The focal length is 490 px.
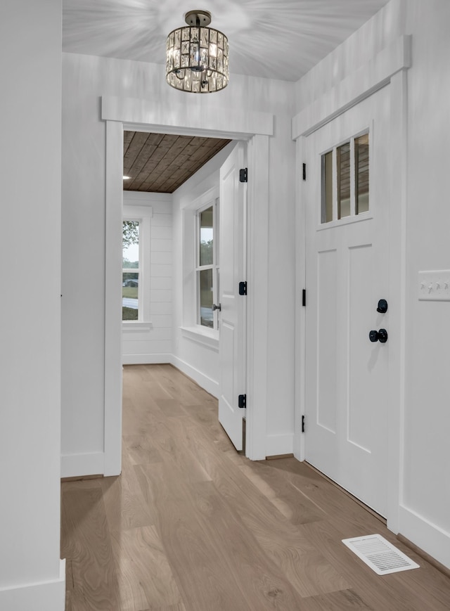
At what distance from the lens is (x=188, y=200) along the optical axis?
19.8ft

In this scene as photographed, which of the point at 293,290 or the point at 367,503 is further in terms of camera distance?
the point at 293,290

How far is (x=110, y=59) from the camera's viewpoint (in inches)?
110

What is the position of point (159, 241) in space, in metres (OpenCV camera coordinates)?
(-0.91, -0.90, 6.94)

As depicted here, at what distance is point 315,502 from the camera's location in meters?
2.47

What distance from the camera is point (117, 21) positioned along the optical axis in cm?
239

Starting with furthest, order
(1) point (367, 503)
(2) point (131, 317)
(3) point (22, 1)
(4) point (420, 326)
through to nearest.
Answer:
(2) point (131, 317), (1) point (367, 503), (4) point (420, 326), (3) point (22, 1)

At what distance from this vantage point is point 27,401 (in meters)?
1.57

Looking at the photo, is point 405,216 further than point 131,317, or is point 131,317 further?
point 131,317

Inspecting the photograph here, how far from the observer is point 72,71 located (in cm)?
274

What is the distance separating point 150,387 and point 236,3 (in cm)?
387

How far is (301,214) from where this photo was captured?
3035mm

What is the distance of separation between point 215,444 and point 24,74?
256 centimetres

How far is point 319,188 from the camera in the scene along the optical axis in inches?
113

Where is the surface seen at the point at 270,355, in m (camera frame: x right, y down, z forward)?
(0.28, 0.31, 3.10)

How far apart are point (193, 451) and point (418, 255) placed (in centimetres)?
196

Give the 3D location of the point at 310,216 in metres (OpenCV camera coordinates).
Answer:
(0.51, -0.53, 2.97)

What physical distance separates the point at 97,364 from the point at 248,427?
102 cm

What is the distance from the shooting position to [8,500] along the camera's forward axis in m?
1.56

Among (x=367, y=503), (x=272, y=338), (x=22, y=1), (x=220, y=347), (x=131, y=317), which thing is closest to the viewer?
(x=22, y=1)

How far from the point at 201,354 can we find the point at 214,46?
360 centimetres

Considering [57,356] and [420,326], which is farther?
[420,326]

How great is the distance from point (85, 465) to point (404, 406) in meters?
1.77
